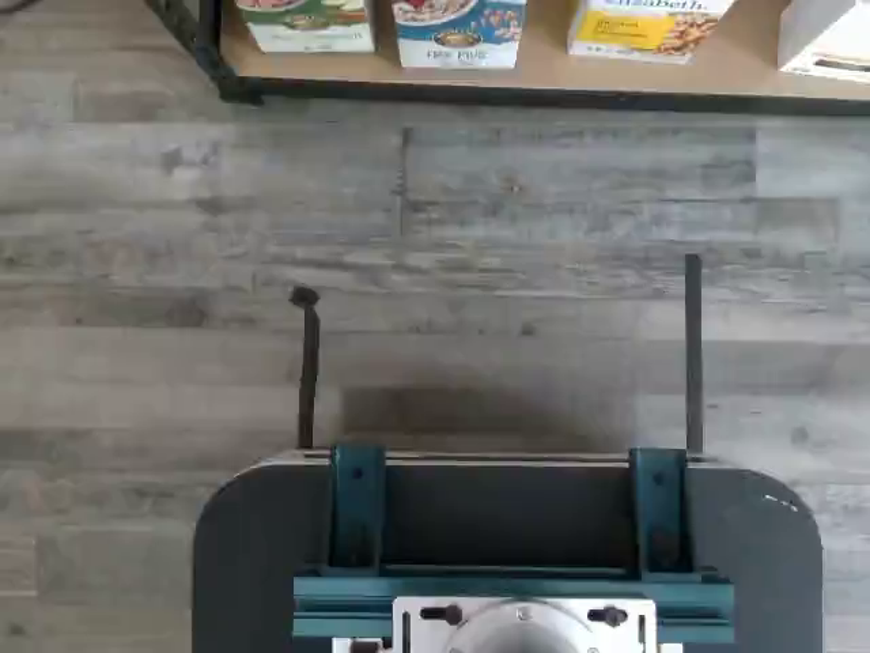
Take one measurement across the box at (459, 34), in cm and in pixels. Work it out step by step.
True size ~ 12.5 cm
Endpoints: (396, 34), (521, 34)
Apparent size = 521 - 396 = 125 px
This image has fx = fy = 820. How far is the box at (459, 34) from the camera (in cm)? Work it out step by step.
Distance = focal length * true size / apparent size = 820 * 12.5 / 125 = 82.0 cm
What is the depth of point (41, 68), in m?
1.011
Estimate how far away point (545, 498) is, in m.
0.662
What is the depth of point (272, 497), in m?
0.670
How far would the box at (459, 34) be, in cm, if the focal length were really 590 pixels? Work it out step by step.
Distance = focal length * true size / apparent size = 590 * 12.5 / 125 = 59.0 cm
